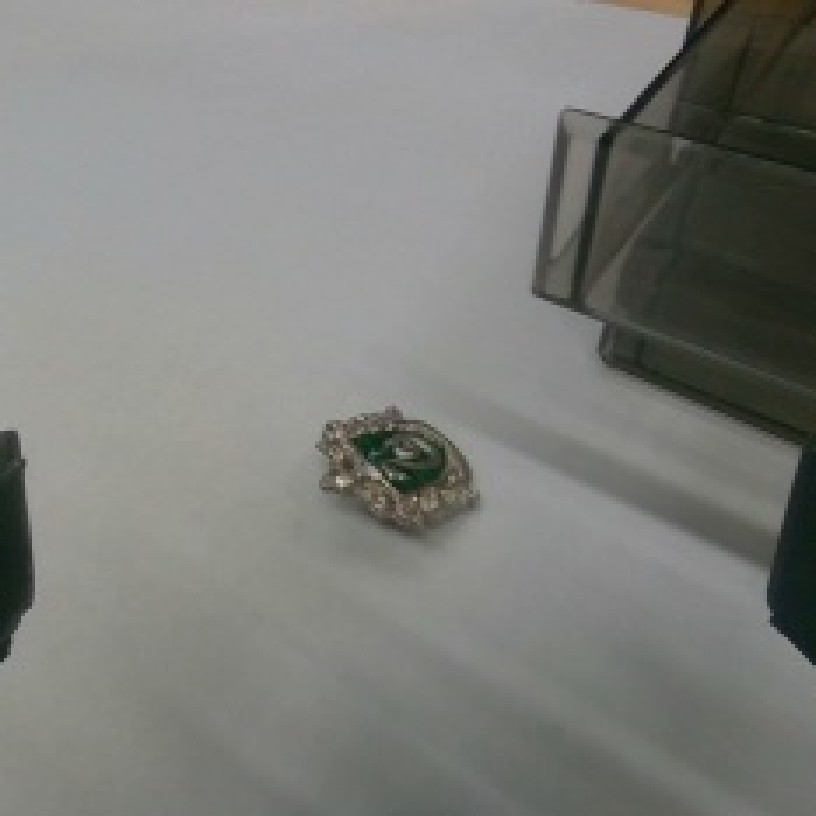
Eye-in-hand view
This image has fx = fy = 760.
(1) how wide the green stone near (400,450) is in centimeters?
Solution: 1.8 cm
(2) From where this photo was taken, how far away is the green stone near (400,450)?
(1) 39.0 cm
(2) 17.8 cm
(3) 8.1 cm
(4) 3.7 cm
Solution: (2) 17.8 cm
